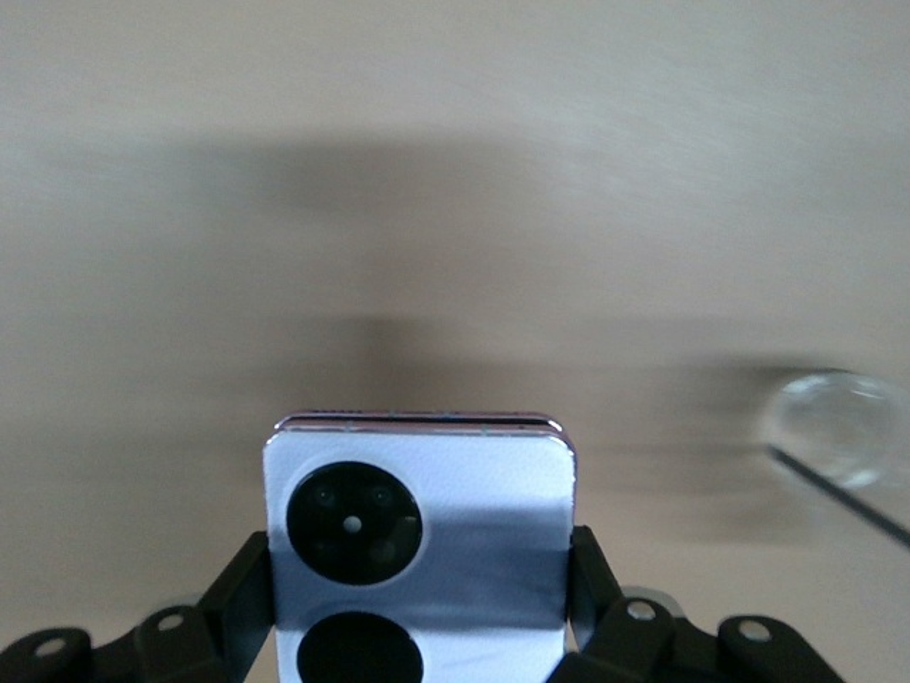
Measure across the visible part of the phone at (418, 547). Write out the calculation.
Physical size ≈ 7.4 cm
Endpoints: (270, 547), (569, 547)
Size in the image = 569 - 270 = 299 px
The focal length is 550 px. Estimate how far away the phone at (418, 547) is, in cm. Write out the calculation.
Depth = focal length · physical size / size in the image = 550 · 7.4 / 299 = 13.6 cm
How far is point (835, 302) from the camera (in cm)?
24.3
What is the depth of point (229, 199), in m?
0.245
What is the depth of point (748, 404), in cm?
26.0
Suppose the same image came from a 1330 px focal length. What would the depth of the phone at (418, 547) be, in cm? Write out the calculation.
Depth = focal length · physical size / size in the image = 1330 · 7.4 / 299 = 32.9 cm
